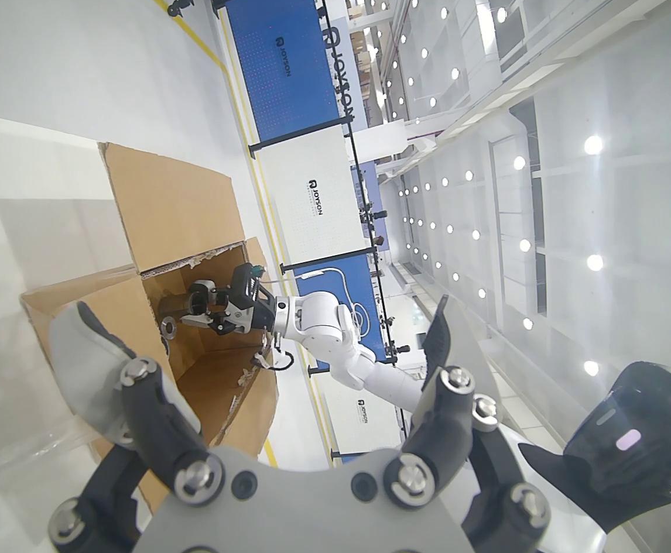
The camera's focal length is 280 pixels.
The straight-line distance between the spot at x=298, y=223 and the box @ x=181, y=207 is 2.91 m.
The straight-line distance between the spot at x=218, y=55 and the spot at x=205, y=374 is 3.32 m.
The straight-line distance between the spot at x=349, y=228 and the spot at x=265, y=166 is 1.16 m.
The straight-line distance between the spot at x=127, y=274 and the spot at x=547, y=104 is 5.95 m.
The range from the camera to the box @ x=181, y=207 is 0.32 m.
